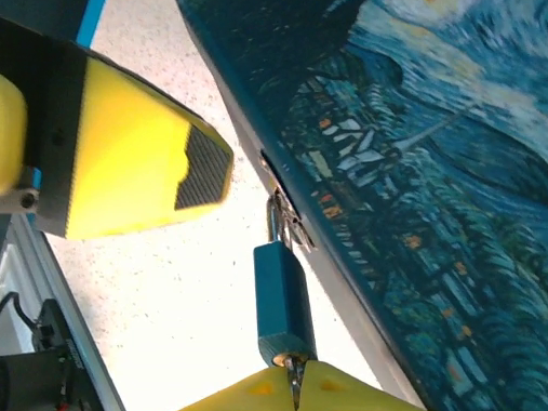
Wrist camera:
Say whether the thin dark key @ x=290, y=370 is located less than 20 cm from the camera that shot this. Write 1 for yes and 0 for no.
1
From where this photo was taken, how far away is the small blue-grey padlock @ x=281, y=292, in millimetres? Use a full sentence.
The distance from the camera to the small blue-grey padlock @ x=281, y=292 is 90 mm.
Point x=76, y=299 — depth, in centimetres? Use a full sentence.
Measured from the camera, point x=76, y=299 is 48.0 cm away.
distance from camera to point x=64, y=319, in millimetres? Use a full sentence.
From where the picture was taken, point x=64, y=319 is about 493 mm away.
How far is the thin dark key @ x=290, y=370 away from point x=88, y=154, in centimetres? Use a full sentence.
Measured in 3D, the distance from the thin dark key @ x=290, y=370 to point x=88, y=154 is 9.3 cm.
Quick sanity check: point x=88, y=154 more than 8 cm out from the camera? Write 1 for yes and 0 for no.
1
